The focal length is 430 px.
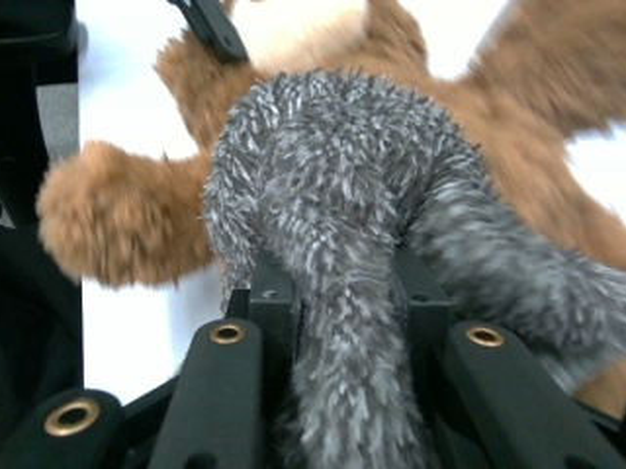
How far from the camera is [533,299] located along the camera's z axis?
0.09 metres

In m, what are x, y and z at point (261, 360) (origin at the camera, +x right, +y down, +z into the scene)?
(-0.008, 0.019, 0.064)

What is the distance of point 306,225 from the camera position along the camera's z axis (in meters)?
0.08

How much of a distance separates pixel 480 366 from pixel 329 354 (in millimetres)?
22

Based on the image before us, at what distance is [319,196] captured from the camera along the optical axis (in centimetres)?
8.7

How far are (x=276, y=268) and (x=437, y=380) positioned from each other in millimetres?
35

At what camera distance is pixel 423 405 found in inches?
2.91

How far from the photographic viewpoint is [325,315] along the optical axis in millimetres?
73

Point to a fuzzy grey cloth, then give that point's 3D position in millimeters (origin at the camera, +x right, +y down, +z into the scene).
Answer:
(345,225), at (6, -2, 84)

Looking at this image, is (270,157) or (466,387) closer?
(466,387)

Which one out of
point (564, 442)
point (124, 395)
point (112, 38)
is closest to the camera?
point (564, 442)

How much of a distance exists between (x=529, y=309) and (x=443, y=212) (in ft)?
0.09

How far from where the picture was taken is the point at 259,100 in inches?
4.71

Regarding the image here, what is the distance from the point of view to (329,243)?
0.08 meters

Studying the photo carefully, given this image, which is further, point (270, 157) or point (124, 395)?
point (124, 395)

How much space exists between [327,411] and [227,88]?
0.17 m

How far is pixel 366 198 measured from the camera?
0.09 m

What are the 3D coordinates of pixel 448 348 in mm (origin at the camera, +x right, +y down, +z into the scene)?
(22, 18, 69)
